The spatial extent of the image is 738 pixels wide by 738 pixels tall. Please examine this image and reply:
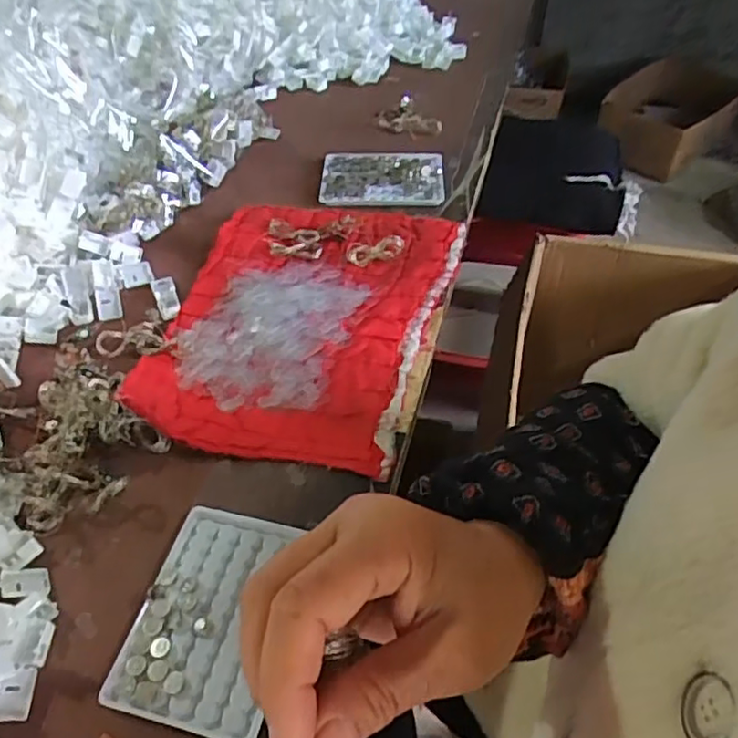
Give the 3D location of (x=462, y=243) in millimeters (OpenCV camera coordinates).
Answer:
(90, -122, 633)

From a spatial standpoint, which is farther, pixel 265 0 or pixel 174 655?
pixel 265 0

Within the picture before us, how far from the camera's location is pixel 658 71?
86.90 inches

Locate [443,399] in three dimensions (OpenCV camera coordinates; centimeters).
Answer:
(15.3, 6.2, 132.2)

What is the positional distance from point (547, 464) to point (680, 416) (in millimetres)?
59

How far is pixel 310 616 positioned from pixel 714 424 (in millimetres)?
174

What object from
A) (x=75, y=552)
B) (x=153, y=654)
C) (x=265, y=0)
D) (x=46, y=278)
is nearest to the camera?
(x=153, y=654)

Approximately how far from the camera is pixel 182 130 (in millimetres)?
697

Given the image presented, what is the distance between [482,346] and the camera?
166.0 centimetres

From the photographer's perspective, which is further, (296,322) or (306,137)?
(306,137)

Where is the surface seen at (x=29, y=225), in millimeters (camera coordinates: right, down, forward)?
(-305, -129, 580)

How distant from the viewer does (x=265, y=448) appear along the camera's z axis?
47.0 cm

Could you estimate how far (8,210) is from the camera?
57.7cm

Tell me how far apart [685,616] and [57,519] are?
0.39 metres

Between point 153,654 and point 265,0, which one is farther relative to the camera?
point 265,0

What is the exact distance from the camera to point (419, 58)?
0.93 m

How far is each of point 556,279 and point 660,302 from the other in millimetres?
188

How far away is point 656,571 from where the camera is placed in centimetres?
23.7

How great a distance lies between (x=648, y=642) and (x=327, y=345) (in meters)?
0.35

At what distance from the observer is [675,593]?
0.23m

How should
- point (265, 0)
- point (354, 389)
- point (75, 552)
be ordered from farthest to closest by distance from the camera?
point (265, 0) > point (354, 389) > point (75, 552)

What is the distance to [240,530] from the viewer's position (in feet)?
1.41

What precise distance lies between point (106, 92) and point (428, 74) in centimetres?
42.8
